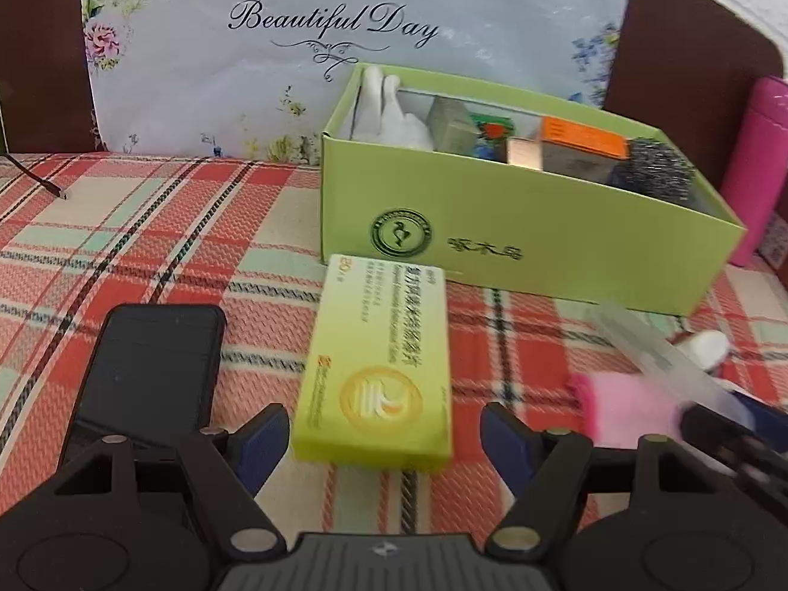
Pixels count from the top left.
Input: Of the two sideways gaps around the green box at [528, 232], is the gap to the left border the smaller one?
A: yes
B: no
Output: B: no
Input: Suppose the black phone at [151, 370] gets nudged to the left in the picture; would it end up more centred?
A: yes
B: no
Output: B: no
